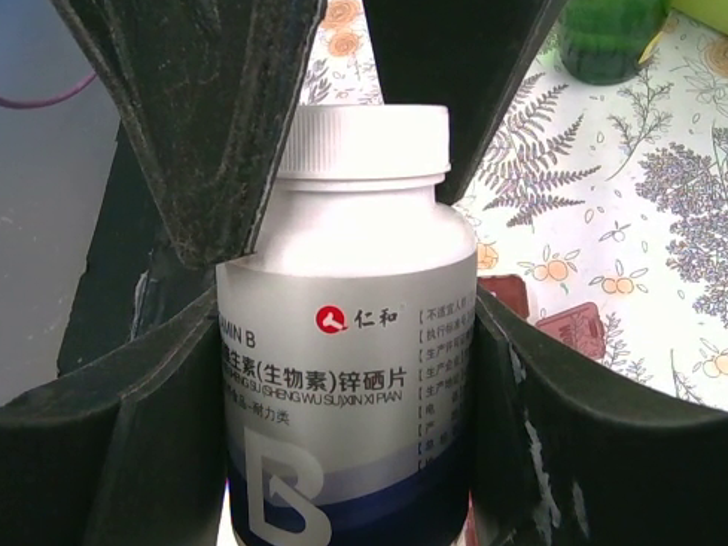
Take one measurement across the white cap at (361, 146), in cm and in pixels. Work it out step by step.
True size: about 1.2 cm
Endpoints: (360, 106), (363, 180)
Apparent size = sqrt((363 - 360)^2 + (180 - 106)^2) = 74 px
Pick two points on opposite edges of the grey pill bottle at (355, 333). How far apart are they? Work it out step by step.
True size: about 4.6 cm
Endpoints: (221, 333), (472, 333)
Apparent size = 472 - 221 = 251 px
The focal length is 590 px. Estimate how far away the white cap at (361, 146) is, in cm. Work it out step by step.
Depth = focal length * true size / apparent size = 590 * 1.2 / 74 = 9.6 cm
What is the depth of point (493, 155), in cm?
39.1
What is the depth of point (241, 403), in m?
0.104
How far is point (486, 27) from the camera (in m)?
0.129
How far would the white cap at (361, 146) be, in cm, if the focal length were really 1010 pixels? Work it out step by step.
Depth = focal length * true size / apparent size = 1010 * 1.2 / 74 = 16.4 cm
